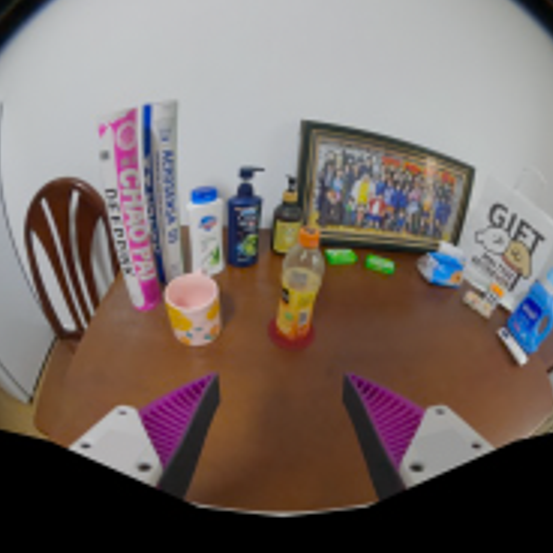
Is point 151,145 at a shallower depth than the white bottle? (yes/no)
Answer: yes
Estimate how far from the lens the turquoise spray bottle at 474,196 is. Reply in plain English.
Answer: There isn't a turquoise spray bottle in this view.
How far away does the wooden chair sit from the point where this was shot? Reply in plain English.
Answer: Close to 24.5 inches.
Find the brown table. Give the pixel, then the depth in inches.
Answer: 278,440, 12.9 inches
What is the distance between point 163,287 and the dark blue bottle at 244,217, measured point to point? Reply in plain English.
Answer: Roughly 9.8 inches in a straight line.
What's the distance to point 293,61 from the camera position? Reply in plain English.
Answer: Close to 20.9 inches.
